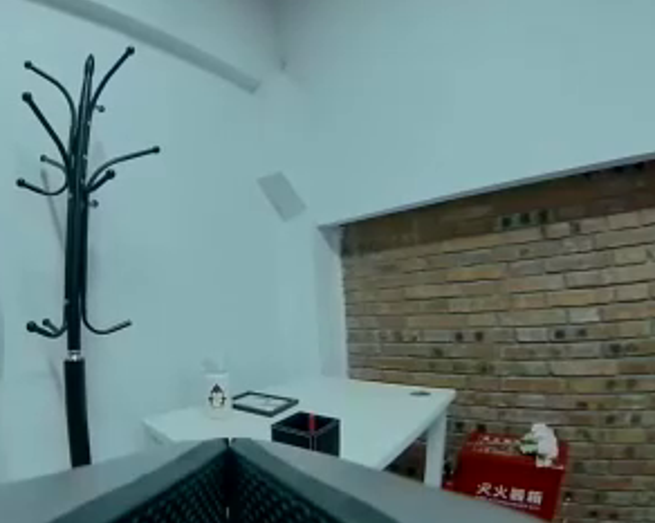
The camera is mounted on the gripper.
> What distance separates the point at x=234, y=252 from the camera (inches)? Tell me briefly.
49 inches or so.
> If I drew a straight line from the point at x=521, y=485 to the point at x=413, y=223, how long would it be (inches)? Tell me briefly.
Just about 39 inches.
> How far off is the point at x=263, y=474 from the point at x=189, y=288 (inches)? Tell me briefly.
It comes to 42 inches.
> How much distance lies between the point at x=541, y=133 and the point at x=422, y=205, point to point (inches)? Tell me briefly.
Close to 18 inches.
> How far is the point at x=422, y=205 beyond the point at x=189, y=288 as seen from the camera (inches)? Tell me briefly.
I'd say 9 inches.
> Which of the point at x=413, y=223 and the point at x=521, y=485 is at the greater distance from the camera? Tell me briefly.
The point at x=413, y=223 is further away.
